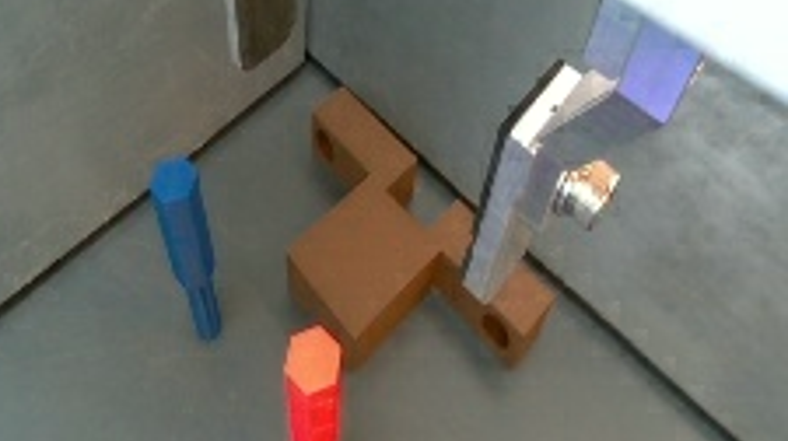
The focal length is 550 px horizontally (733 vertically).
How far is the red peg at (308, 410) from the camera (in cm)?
22.4
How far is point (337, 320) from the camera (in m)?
0.30
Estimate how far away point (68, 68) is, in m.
0.34
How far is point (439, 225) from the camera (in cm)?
33.3
